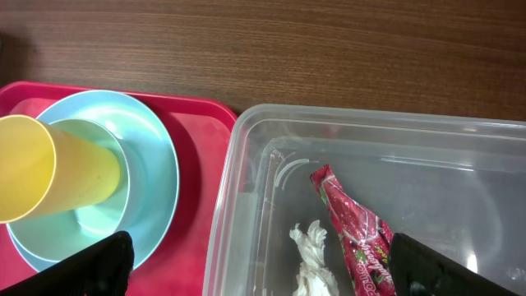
* **left or right from the gripper to the small yellow cup at [59, 171]:** left
* **remaining stroke from the jaw tips to the red wrapper at [362, 229]:** 95 mm
* **the red wrapper at [362, 229] horizontal offset from tool tip:** right 82 mm
